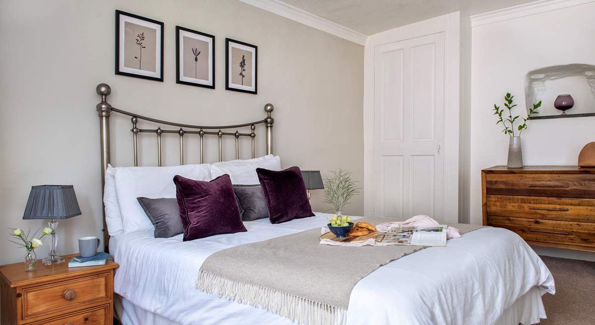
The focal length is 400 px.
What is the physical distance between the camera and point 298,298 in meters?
1.52

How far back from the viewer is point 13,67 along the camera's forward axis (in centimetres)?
233

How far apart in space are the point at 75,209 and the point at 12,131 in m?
0.62

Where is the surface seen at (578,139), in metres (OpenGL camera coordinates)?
(2.67, 0.22, -3.84)

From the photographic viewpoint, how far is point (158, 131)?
9.56ft

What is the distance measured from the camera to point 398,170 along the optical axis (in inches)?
187

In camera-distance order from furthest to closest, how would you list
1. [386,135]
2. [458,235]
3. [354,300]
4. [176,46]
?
[386,135]
[176,46]
[458,235]
[354,300]

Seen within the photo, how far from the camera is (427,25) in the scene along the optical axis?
443 centimetres

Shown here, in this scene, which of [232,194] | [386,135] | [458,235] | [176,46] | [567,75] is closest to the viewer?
[458,235]

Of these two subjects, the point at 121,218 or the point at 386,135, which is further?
the point at 386,135

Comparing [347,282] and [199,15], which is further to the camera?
[199,15]

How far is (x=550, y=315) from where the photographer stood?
2664 millimetres

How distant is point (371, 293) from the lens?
1368mm

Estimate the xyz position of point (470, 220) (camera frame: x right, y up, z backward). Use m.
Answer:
(1.93, -0.64, -4.50)

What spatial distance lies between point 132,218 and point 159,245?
0.42 m

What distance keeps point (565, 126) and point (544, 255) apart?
1313 millimetres

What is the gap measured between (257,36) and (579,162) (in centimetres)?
310

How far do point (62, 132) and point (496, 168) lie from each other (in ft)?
12.1

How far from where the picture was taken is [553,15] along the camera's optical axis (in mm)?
3961

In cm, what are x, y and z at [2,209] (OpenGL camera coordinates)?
(-168, -27, -230)

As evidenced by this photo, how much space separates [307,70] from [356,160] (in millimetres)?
1317

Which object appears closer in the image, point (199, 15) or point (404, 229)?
point (404, 229)

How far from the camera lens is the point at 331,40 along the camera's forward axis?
452cm
